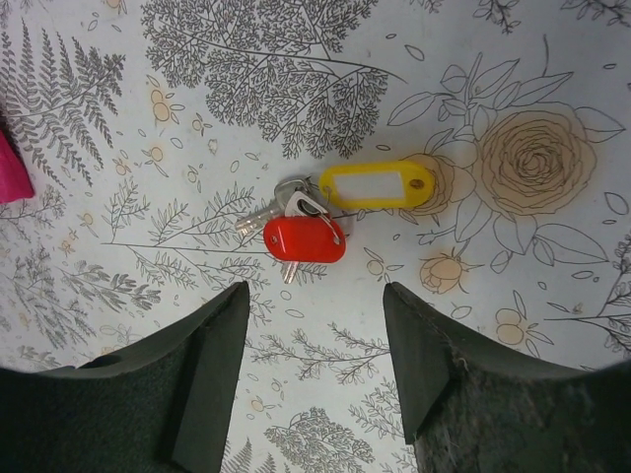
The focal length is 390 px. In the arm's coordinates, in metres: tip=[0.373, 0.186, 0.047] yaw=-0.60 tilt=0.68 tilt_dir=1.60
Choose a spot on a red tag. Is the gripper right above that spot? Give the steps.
Red tag: at (305, 238)
Going straight down, the gripper lands at: (354, 255)
Error right in the image: about -0.020 m
Error up in the image: about 0.009 m
Image right, in the arm's axes = (cos(yaw), sin(yaw)) = (cos(-0.60), sin(-0.60)) = (0.825, -0.565)
Image up, in the arm's axes = (-sin(yaw), cos(yaw)) = (0.565, 0.825)
Move = error right * image right + error up * image up = -0.020 * (0.825, -0.565) + 0.009 * (0.565, 0.825) = (-0.011, 0.019) m
Target = tip + move = (0.373, 0.186) + (-0.011, 0.019) = (0.362, 0.205) m
Length of the move = sqrt((-0.011)^2 + 0.019^2) = 0.022 m
Lined up (within 0.02 m)? 0.022 >= 0.02, so no
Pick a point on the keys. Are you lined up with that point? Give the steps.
Keys: at (296, 222)
Going straight down, the gripper lands at: (354, 255)
Error right in the image: about -0.025 m
Error up in the image: about 0.016 m
Image right, in the arm's axes = (cos(yaw), sin(yaw)) = (cos(-0.60), sin(-0.60)) = (0.825, -0.565)
Image up, in the arm's axes = (-sin(yaw), cos(yaw)) = (0.565, 0.825)
Move = error right * image right + error up * image up = -0.025 * (0.825, -0.565) + 0.016 * (0.565, 0.825) = (-0.012, 0.027) m
Target = tip + move = (0.373, 0.186) + (-0.012, 0.027) = (0.361, 0.213) m
Length of the move = sqrt((-0.012)^2 + 0.027^2) = 0.030 m
Lined up (within 0.02 m)? 0.030 >= 0.02, so no
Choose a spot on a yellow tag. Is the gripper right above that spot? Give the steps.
Yellow tag: at (377, 184)
Going straight down, the gripper lands at: (354, 255)
Error right in the image: about 0.013 m
Error up in the image: about 0.036 m
Image right, in the arm's axes = (cos(yaw), sin(yaw)) = (cos(-0.60), sin(-0.60)) = (0.825, -0.565)
Image up, in the arm's axes = (-sin(yaw), cos(yaw)) = (0.565, 0.825)
Move = error right * image right + error up * image up = 0.013 * (0.825, -0.565) + 0.036 * (0.565, 0.825) = (0.031, 0.022) m
Target = tip + move = (0.373, 0.186) + (0.031, 0.022) = (0.404, 0.208) m
Length of the move = sqrt(0.031^2 + 0.022^2) = 0.038 m
Lined up (within 0.02 m)? 0.038 >= 0.02, so no
